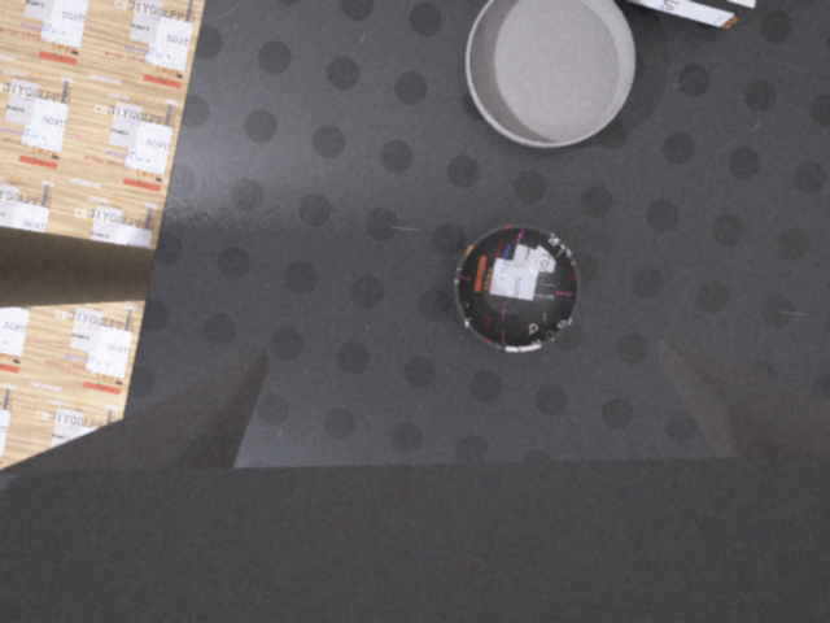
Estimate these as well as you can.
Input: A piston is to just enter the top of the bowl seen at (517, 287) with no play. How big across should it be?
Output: approximately 8.6 cm
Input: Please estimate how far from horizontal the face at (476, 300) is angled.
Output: approximately 37 degrees
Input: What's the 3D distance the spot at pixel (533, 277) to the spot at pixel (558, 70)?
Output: approximately 15.7 cm
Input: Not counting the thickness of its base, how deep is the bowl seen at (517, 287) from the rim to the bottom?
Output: approximately 3.0 cm
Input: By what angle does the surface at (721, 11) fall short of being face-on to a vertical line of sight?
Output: approximately 90 degrees
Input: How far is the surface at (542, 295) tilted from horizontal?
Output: approximately 34 degrees
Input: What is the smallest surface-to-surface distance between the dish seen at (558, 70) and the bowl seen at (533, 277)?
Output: approximately 6.1 cm
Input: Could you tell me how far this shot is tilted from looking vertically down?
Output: approximately 3 degrees
